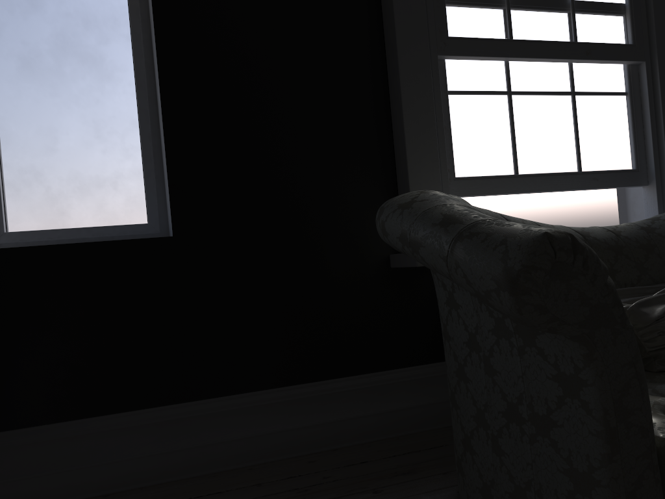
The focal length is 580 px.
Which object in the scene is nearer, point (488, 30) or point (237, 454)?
point (237, 454)

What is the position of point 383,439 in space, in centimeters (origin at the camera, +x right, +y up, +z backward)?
(25, -89, -286)

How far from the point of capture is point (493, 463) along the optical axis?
1.74 m

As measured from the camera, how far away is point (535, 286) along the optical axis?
1236mm

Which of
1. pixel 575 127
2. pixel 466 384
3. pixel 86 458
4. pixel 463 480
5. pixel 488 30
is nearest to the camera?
pixel 466 384

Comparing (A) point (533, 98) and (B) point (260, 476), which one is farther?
(A) point (533, 98)

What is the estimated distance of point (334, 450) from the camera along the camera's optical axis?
9.05ft

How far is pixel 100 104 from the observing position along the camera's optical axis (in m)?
2.85

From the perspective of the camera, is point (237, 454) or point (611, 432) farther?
point (237, 454)

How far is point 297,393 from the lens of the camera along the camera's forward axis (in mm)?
2753

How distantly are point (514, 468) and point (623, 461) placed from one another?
1.28 ft

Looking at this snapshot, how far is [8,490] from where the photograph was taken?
235 cm

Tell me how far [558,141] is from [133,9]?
2.37 meters

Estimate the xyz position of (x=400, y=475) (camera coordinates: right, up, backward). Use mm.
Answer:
(280, -885, -2372)

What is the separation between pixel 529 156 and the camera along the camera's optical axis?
3186 millimetres

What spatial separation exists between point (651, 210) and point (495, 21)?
1.45 metres

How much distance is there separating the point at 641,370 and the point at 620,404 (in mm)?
98

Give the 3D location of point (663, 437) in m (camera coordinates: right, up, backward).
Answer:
(0.80, -0.43, -1.39)

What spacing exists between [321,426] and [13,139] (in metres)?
2.00

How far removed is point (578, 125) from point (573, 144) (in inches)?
4.8

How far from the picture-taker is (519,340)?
1.54 metres

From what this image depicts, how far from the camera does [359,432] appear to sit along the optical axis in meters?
2.82

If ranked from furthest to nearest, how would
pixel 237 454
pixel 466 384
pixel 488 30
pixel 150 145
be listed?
pixel 488 30 → pixel 150 145 → pixel 237 454 → pixel 466 384
